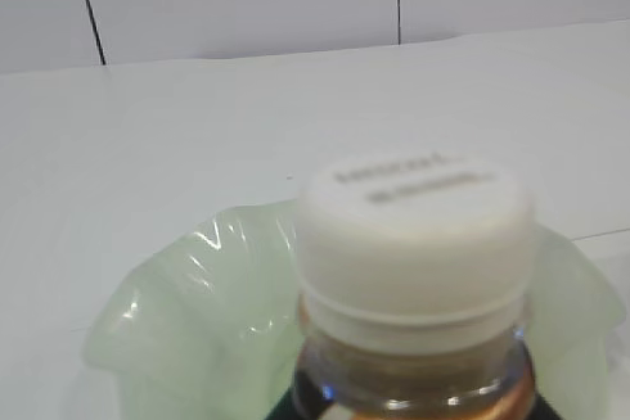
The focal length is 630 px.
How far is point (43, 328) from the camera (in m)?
0.350
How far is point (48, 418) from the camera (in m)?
0.291
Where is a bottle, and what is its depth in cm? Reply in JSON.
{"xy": [413, 389], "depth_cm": 8.3}
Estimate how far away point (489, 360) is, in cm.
8.4
